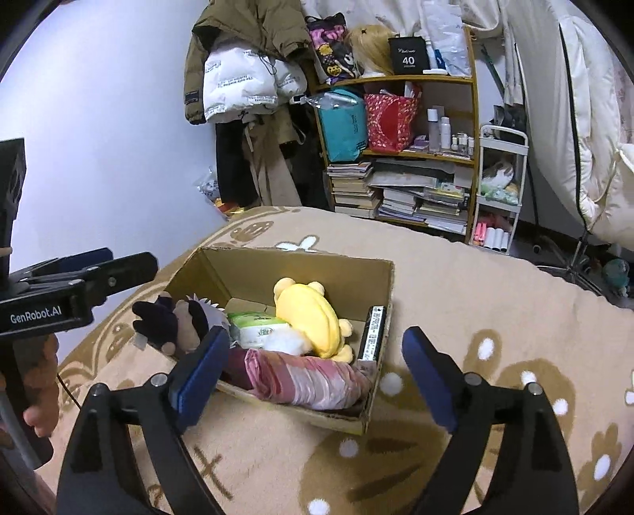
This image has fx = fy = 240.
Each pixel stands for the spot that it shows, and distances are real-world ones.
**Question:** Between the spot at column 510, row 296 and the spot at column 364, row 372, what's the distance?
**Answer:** About 261 millimetres apart.

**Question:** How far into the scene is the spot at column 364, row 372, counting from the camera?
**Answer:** Approximately 209 millimetres.

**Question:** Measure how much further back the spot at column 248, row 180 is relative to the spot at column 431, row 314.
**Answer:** I'd say 819 millimetres.

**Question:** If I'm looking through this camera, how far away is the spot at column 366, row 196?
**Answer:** It's roughly 1078 millimetres from the lens.

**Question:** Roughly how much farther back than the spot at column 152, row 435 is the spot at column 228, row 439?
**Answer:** I'd say 166 millimetres.

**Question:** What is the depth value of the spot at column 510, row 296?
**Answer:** Somewhere near 278 millimetres.

